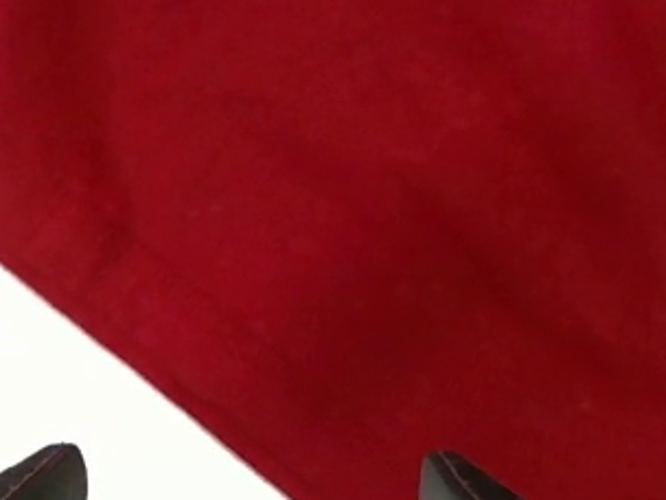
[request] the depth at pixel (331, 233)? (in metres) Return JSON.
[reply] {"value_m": 0.257}
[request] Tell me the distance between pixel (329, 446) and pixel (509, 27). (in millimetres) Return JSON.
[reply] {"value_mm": 131}
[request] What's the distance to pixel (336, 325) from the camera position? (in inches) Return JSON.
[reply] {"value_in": 10.2}
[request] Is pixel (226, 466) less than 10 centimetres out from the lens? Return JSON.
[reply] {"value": false}
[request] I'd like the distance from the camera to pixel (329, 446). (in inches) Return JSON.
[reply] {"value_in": 10.3}
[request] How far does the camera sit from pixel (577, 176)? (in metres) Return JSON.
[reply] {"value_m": 0.247}
